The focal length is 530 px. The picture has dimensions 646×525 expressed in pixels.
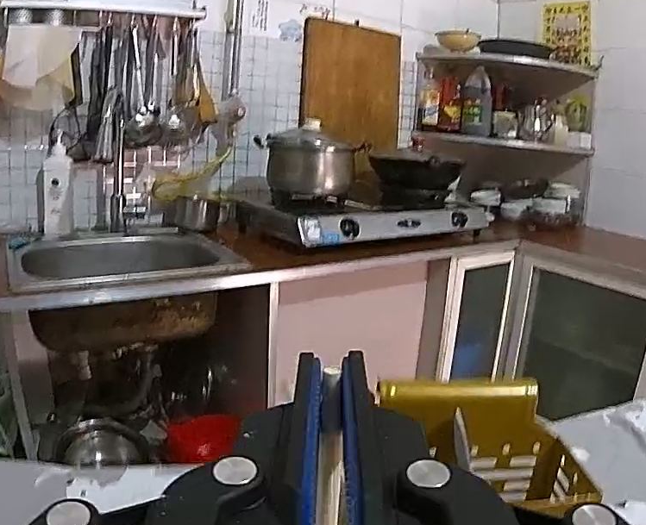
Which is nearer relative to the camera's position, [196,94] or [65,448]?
[65,448]

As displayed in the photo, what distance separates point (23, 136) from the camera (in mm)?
1262

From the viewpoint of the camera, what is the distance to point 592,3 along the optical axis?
5.974 ft

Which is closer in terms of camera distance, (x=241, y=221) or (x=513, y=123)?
(x=241, y=221)

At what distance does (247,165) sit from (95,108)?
1.731ft

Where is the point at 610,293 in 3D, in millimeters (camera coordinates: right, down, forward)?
(839, 98, 1402)

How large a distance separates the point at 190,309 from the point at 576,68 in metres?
1.67

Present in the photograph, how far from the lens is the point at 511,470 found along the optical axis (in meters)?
0.33

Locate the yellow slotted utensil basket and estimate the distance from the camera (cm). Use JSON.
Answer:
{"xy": [511, 458], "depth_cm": 32.7}

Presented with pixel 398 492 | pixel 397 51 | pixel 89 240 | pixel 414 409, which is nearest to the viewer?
pixel 398 492

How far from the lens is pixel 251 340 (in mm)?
1257

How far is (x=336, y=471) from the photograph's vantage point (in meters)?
0.11

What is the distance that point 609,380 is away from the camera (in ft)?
4.68

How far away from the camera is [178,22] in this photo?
4.546ft

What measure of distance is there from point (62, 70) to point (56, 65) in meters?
0.02

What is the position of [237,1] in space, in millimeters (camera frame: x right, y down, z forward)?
(-268, -809, 1504)

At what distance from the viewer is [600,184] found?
193.8 cm

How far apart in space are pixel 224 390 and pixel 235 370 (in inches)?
3.95
